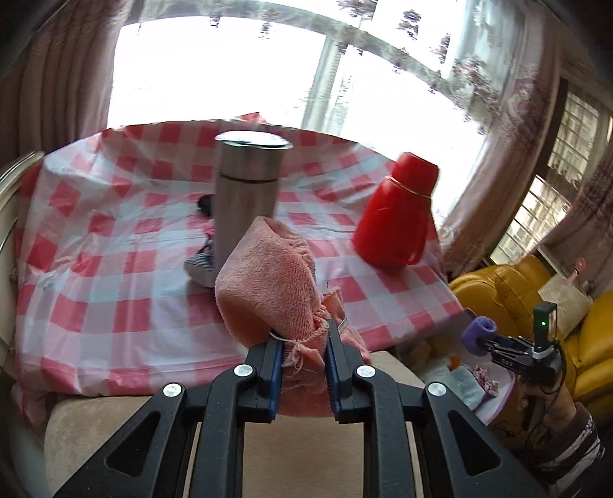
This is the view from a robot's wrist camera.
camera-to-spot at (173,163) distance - 522 mm.
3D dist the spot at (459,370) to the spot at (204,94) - 986 mm.
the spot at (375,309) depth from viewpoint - 370 mm.
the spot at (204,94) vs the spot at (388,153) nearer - The spot at (204,94).
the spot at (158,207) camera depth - 452 mm.
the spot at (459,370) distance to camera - 383 mm.
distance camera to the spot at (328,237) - 500 mm.
